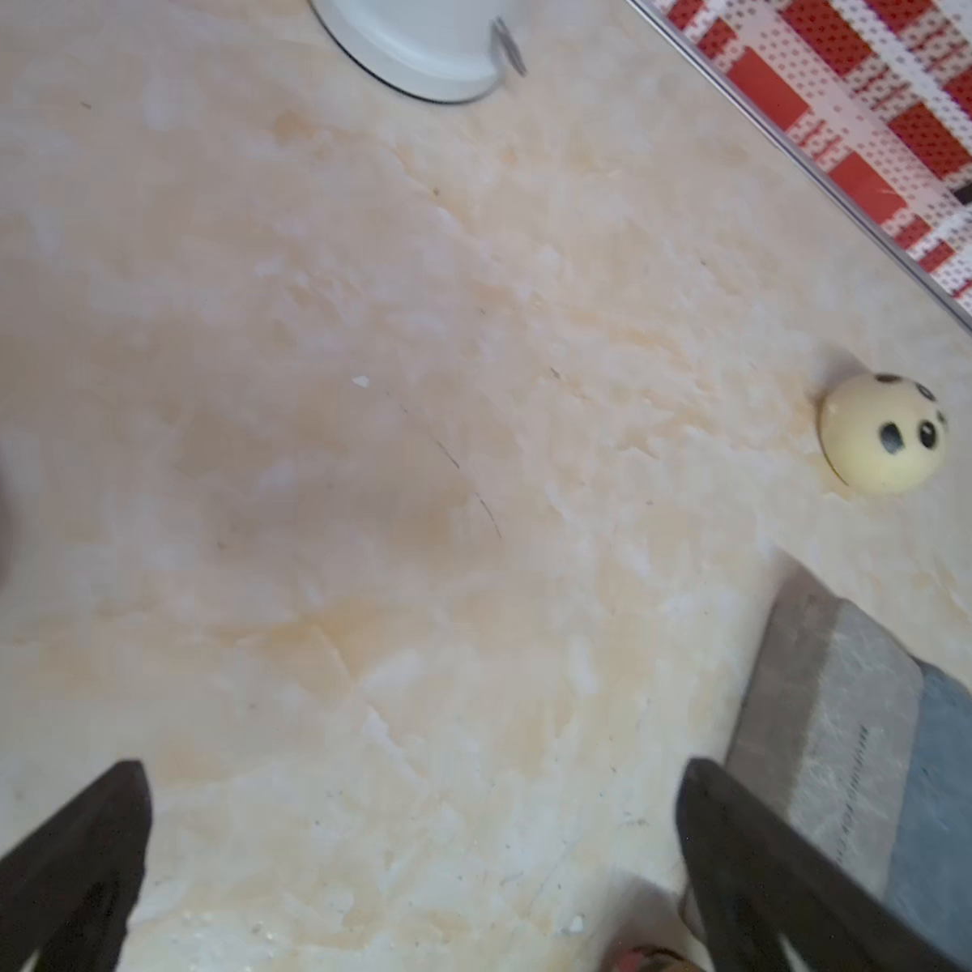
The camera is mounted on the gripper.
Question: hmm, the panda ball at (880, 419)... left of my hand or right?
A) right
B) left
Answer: A

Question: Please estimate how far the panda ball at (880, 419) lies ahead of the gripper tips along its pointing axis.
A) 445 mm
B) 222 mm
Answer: B

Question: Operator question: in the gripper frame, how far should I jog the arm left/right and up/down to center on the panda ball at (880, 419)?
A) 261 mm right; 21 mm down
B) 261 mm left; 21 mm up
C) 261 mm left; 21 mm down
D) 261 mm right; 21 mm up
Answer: A

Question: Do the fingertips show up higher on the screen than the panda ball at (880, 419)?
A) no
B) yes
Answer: A

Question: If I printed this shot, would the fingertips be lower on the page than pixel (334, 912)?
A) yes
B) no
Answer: B

